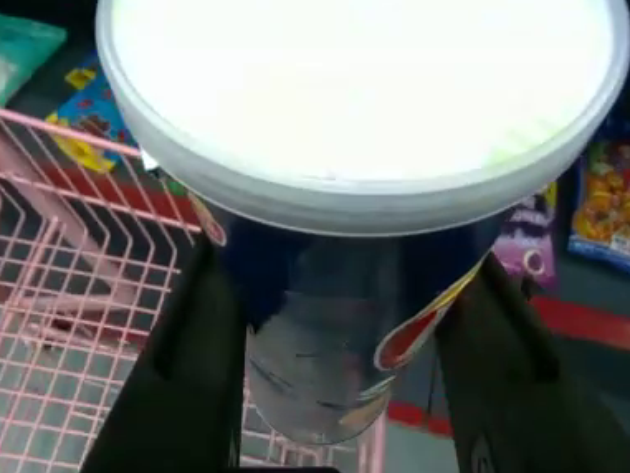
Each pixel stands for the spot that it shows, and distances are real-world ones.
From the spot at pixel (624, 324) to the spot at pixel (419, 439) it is 509 millimetres.
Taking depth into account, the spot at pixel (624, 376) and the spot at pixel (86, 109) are 1026 millimetres apart.
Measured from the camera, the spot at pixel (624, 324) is 629 millimetres away.
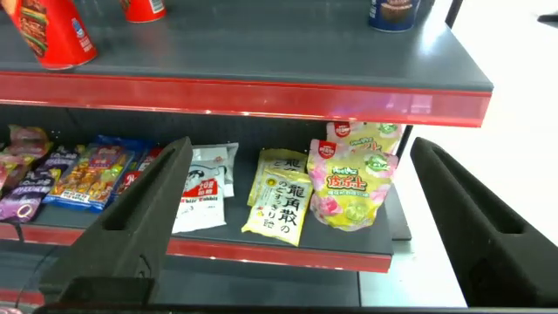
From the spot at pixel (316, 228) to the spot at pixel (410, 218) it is 778 millimetres.
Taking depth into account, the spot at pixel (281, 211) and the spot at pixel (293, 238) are 69 millimetres apart.
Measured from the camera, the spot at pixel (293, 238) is 636 millimetres away.
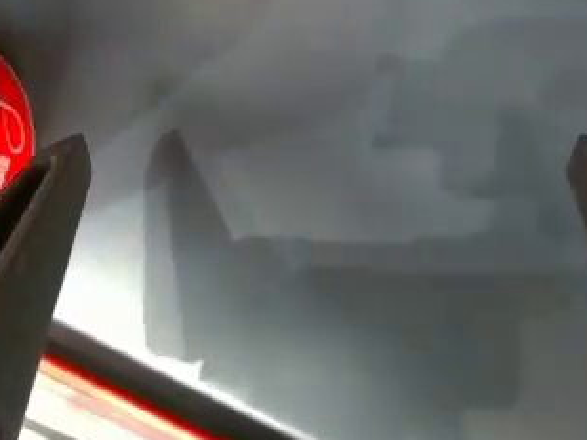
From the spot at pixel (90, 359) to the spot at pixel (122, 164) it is 49 millimetres.
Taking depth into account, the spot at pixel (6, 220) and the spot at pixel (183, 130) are 71 millimetres apart.
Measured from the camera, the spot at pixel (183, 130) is 161 millimetres away.
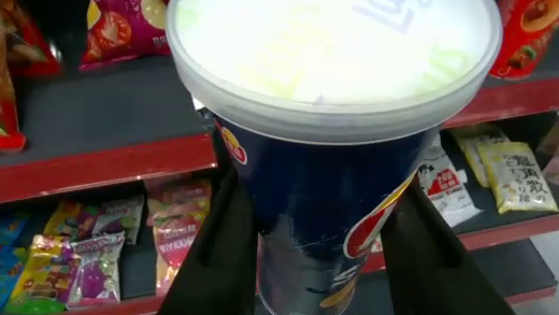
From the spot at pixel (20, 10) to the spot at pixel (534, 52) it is 655 millimetres.
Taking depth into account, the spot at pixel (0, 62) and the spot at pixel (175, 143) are 245 millimetres apart.
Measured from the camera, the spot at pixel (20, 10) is 494 millimetres away.
